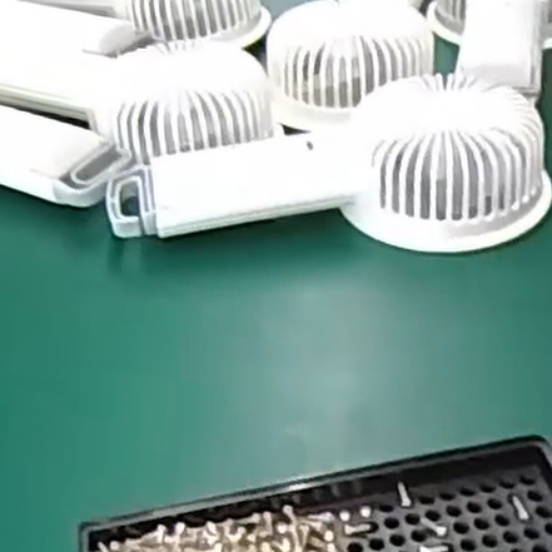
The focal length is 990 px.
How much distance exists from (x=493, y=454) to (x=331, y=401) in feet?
0.225

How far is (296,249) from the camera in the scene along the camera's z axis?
40.5cm

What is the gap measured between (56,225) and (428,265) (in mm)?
160

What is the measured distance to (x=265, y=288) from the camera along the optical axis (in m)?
0.388

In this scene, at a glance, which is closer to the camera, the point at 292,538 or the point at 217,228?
the point at 292,538

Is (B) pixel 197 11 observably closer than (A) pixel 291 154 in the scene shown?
No

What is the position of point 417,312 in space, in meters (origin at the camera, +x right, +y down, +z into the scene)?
(0.054, 0.014, 0.374)

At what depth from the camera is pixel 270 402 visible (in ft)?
1.131

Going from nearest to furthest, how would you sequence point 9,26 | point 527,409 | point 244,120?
point 527,409 < point 244,120 < point 9,26

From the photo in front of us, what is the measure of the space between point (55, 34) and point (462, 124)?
0.786 ft

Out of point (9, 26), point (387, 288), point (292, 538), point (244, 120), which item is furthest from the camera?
point (9, 26)

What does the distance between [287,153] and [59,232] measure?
104 mm

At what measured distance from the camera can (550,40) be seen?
537 millimetres

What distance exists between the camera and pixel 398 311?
1.237ft

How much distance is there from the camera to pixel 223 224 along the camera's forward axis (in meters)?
0.403

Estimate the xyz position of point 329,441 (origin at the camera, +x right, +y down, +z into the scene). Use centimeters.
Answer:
(1.8, 5.4, 32.5)

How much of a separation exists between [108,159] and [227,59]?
87 millimetres

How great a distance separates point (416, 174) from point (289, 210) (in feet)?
0.176

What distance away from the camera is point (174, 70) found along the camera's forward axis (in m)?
0.453

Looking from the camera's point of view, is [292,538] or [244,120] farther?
[244,120]

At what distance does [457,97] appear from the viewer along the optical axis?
415 millimetres

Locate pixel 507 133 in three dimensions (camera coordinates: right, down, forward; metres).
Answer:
(0.094, -0.058, 0.398)

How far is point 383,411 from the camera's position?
1.080ft
